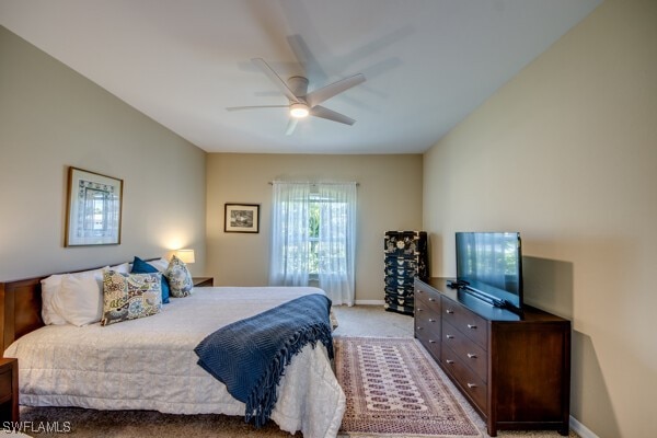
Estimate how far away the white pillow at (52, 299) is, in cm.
219.5
